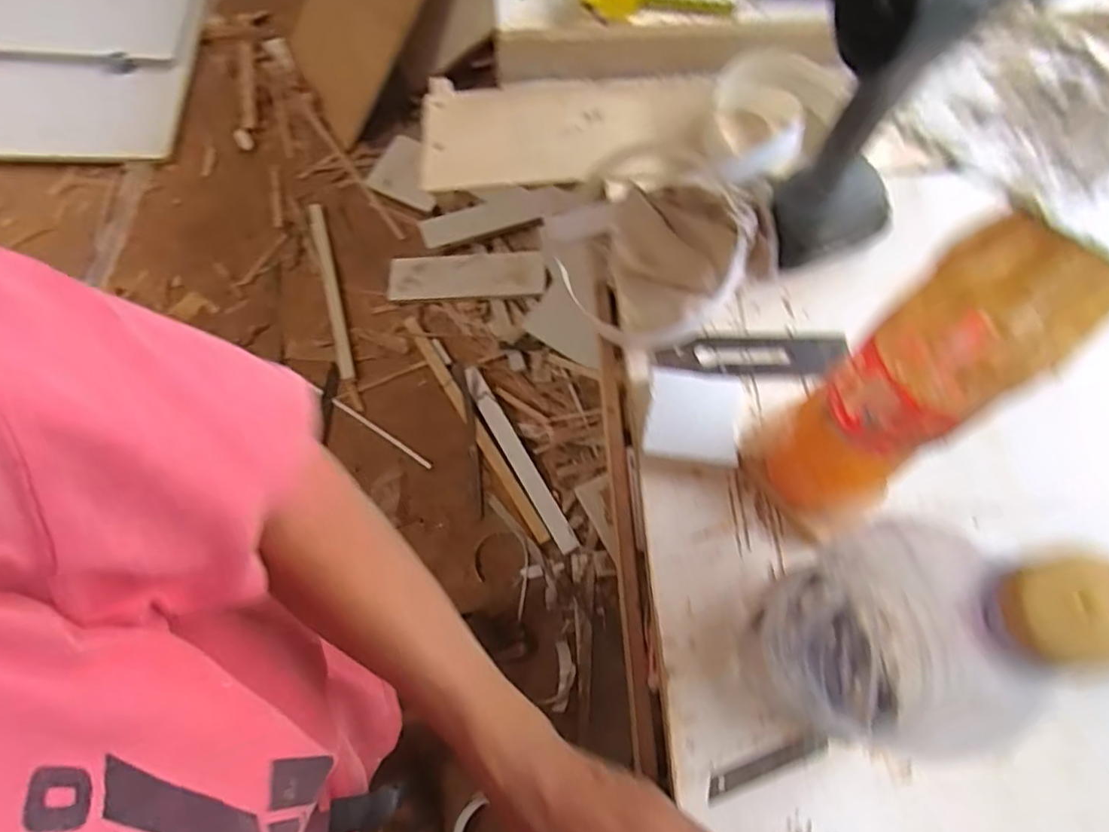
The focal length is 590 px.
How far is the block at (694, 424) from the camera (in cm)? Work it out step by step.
Endpoints: (645, 411), (744, 426)
Physical span ≈ 8.6 cm
Span in pixels = √((744 - 645)² + (426 - 411)²) = 100 px
Distance = focal length · physical span / span in pixels = 590 · 8.6 / 100 = 50.7 cm
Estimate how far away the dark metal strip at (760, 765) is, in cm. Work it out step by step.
Endpoints: (707, 793), (827, 738)
Physical span ≈ 9.6 cm
Span in pixels = √((827 - 707)² + (793 - 738)²) = 132 px
Distance = focal length · physical span / span in pixels = 590 · 9.6 / 132 = 42.9 cm
